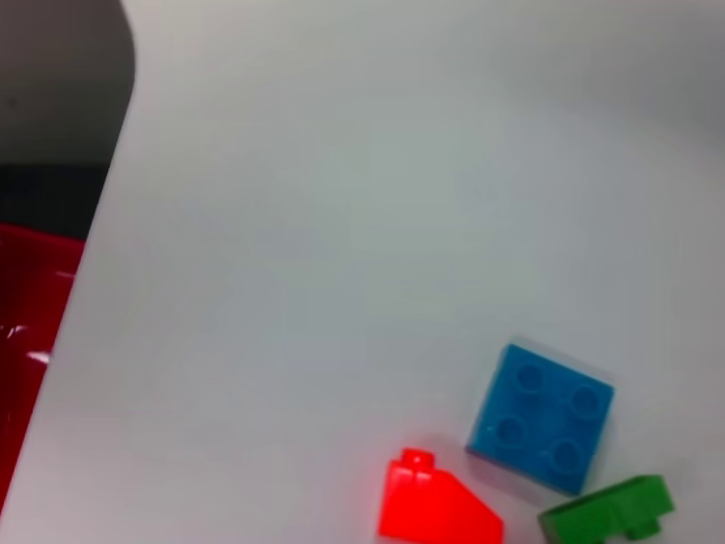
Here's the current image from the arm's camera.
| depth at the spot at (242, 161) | 24.0 centimeters. |
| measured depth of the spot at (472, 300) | 23.0 centimeters. |
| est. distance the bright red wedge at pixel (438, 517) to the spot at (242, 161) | 11.7 centimeters. |
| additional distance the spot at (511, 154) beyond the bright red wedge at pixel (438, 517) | 4.1 centimeters. |
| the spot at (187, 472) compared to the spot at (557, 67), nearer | The spot at (187, 472). |
